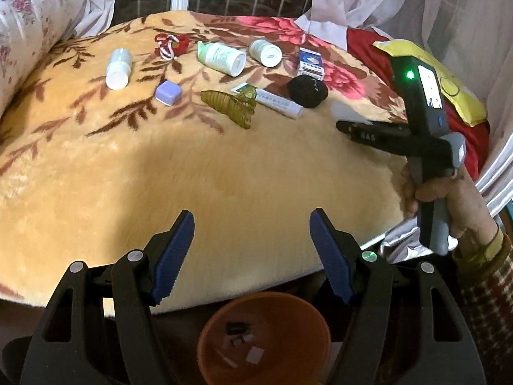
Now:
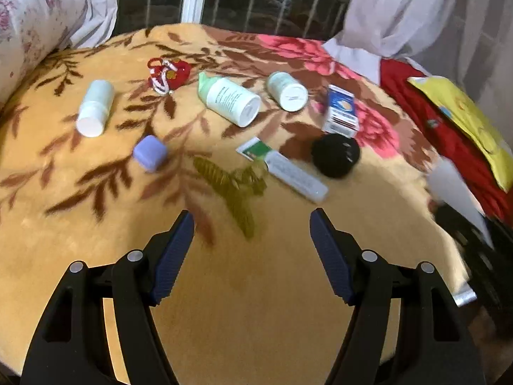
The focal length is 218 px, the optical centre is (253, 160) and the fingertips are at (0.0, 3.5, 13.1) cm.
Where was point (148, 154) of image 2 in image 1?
[169, 90]
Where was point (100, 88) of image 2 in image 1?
[123, 53]
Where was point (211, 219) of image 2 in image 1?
[219, 123]
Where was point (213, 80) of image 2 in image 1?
[209, 45]
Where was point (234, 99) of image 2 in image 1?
[227, 55]
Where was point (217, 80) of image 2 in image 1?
[212, 44]
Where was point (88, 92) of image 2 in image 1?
[112, 57]
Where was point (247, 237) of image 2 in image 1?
[246, 129]
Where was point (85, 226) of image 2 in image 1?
[124, 135]
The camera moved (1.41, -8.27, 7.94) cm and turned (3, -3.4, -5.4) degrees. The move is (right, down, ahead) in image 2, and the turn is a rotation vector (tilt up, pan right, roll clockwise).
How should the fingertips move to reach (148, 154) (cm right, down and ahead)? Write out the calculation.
Match in image 1: (169, 90)
Lens distortion: too large to triangulate
Depth by eye ≈ 20.0 cm
Right of the camera ≈ -10.5 cm
Down from the camera ≈ -0.6 cm
From the fingertips = (right, down, depth) − fingertips = (-10.5, -0.6, 20.0) − (0.0, 3.5, 13.1) = (-10.5, -4.1, 6.9) cm
Would the fingertips close on that exact spot? no
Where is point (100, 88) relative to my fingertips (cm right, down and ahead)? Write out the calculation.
Match in image 1: (123, 53)
Lens distortion: significant, but it mostly cancels in the depth
With the camera's turn undone = (123, 53) rotated by (-3, 3.4, 5.4) degrees = (152, 59)
Disparity in x = 152 − 100 = 52 px
Pixels from centre = 152 − 253 = -101 px
Depth = (focal length × move right − pixels from centre × move ahead) ÷ disparity = (218 × 1.41 − (-101) × 7.94) ÷ 52 = (307.38 − (-801.94)) ÷ 52 = 1109.32 ÷ 52 = 21.3 cm
Right of the camera ≈ -19.3 cm
Down from the camera ≈ -9.0 cm
From the fingertips = (right, down, depth) − fingertips = (-19.3, -9.0, 21.3) − (0.0, 3.5, 13.1) = (-19.3, -12.5, 8.2) cm
Would the fingertips close on that exact spot? no
